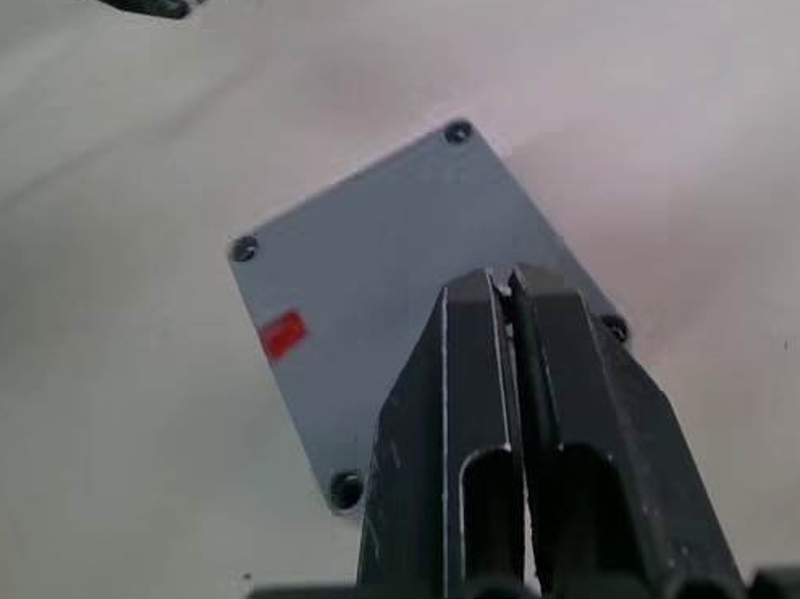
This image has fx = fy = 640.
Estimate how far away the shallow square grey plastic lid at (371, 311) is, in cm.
13.8
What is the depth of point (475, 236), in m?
0.135
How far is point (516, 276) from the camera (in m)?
0.093
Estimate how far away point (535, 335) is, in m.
0.075
